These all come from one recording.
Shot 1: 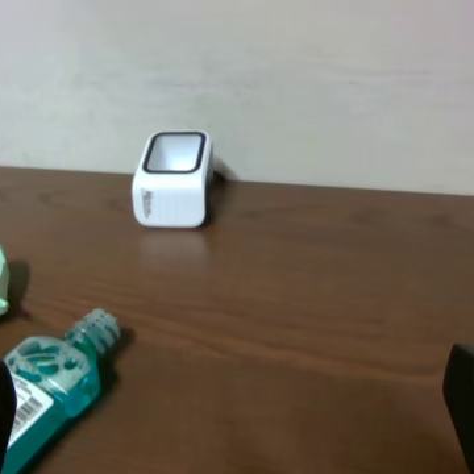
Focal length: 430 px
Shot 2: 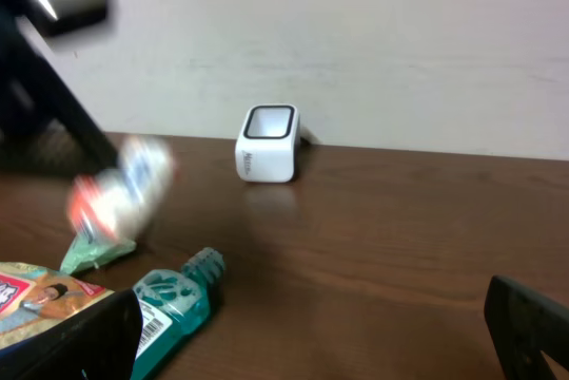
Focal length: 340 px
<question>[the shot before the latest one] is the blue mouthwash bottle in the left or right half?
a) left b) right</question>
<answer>a)</answer>
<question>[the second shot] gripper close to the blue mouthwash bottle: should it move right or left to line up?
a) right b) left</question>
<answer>b)</answer>
